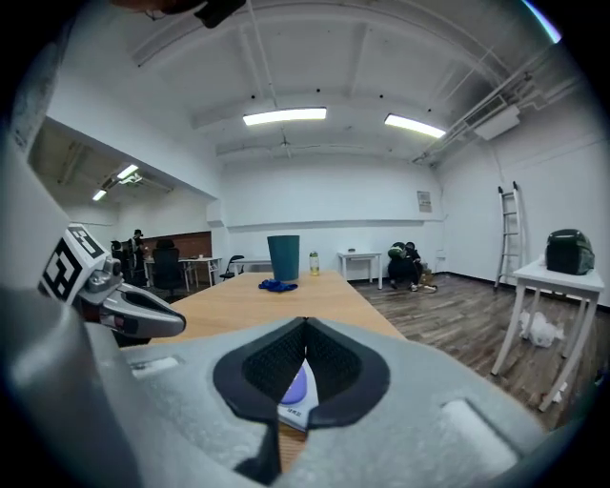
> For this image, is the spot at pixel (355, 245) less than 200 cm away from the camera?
no
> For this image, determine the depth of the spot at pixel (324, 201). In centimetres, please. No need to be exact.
~308 cm
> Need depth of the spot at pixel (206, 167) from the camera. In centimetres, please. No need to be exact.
~237 cm
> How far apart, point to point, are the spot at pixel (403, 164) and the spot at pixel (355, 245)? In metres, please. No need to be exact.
~2.56 m
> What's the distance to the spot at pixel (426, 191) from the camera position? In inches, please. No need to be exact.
~120 in
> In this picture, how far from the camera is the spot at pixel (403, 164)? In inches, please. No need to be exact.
~120 in
